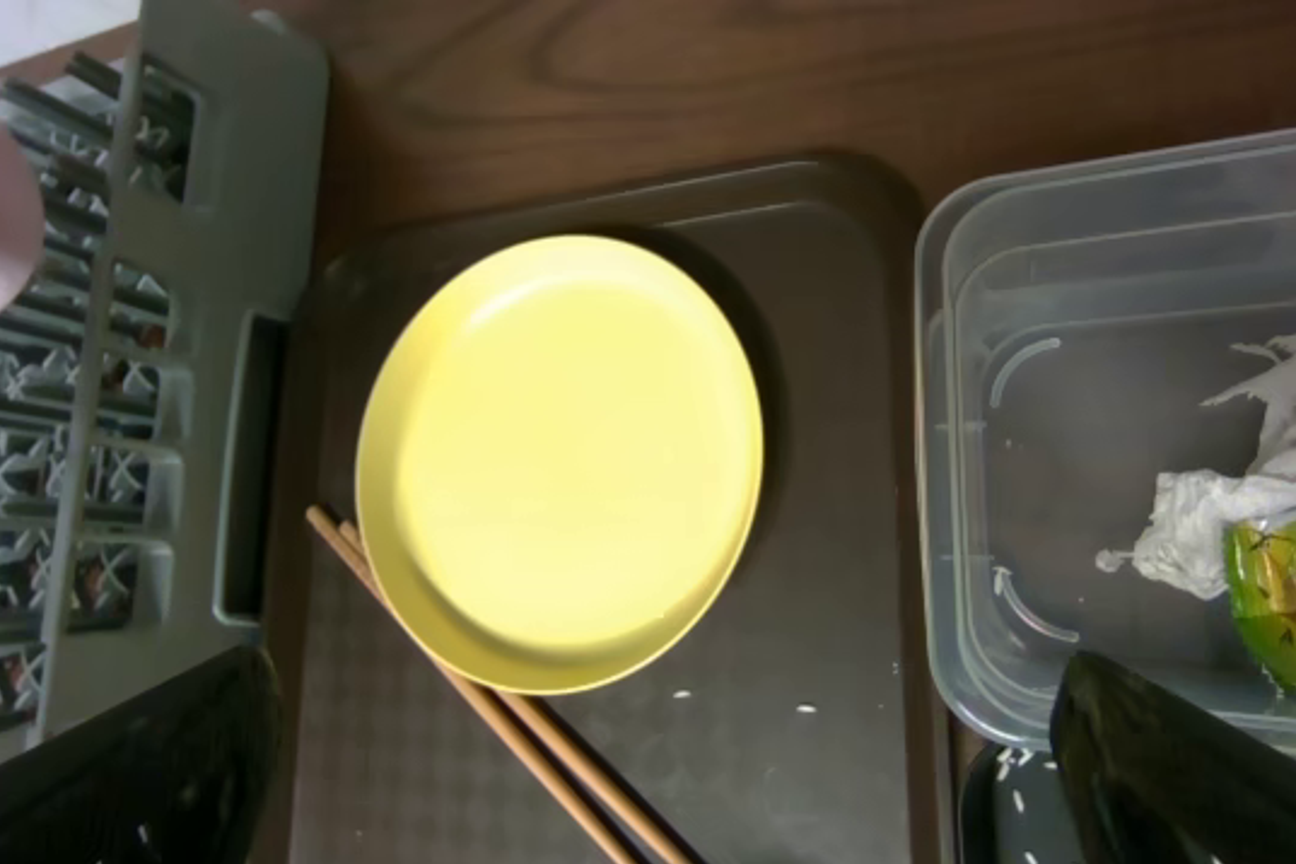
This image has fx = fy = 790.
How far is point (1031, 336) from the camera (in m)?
0.270
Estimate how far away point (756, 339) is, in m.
0.312
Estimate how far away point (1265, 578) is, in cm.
21.6
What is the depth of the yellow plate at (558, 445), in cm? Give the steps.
Real size ≈ 18.6 cm
Opposite edges: (559, 237), (559, 691)
Size in pixels = 691 - 237 = 454 px
Depth = focal length * real size / size in pixels = 790 * 18.6 / 454 = 32.4 cm
